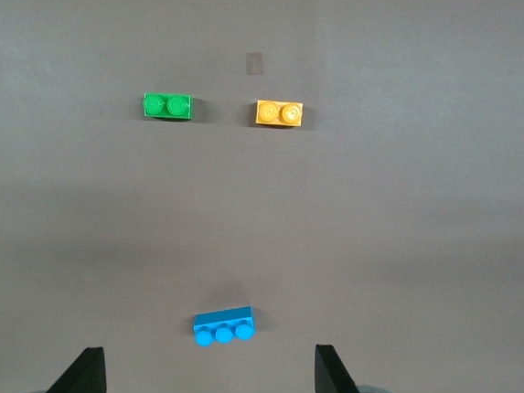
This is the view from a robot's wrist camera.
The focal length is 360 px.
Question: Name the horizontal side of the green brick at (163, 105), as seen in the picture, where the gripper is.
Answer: right

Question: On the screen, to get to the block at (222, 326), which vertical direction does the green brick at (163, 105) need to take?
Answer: down

